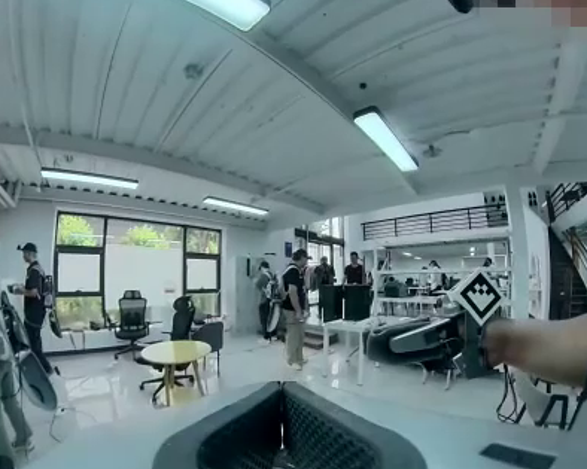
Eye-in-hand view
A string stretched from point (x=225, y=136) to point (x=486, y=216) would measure 5.5 metres.
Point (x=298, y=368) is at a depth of 3.1 metres.
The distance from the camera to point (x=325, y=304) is 3.0 metres.
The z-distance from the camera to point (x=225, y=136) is 2.5 metres.
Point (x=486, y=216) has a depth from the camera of 4.4 metres.
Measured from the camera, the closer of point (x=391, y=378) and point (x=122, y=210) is point (x=391, y=378).
